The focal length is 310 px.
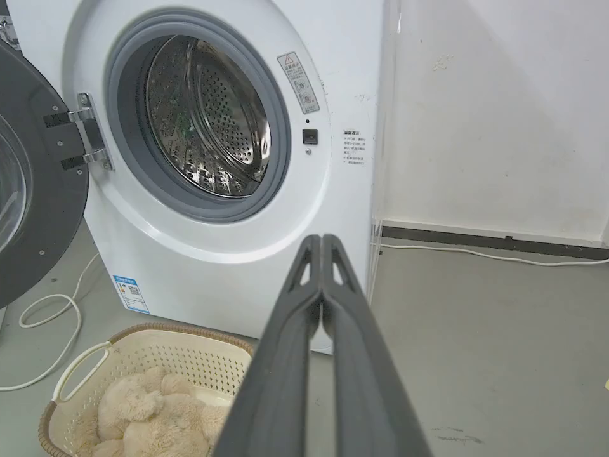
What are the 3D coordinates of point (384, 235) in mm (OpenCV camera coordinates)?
(283, 25, 1101)

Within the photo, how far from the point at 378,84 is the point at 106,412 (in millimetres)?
634

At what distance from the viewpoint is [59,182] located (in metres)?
0.54

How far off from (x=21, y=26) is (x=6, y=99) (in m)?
0.15

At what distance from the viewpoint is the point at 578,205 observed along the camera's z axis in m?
0.85

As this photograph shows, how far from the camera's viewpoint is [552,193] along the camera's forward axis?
85.8 centimetres

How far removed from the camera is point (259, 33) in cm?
40.4

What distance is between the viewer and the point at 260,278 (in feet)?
1.98

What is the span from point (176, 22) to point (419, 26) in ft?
2.03

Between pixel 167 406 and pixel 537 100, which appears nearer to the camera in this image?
pixel 167 406

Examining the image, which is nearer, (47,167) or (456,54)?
(47,167)

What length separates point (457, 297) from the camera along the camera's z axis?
82.8 cm

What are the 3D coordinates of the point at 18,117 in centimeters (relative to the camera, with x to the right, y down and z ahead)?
(-43.2, -16.7, 46.4)

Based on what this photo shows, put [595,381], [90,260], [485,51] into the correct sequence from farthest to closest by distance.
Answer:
1. [90,260]
2. [485,51]
3. [595,381]

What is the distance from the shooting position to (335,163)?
1.440 feet

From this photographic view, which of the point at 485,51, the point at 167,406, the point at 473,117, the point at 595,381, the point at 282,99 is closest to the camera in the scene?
the point at 282,99

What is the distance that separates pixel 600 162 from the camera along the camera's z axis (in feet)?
2.56

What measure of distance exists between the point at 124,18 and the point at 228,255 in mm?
411

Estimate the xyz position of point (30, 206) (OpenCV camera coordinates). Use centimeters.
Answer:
(-44.4, -3.5, 50.3)

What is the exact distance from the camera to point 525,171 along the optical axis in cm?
85.2

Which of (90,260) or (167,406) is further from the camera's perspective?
(90,260)

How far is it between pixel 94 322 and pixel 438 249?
102.5cm

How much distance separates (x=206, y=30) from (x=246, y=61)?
0.07 meters
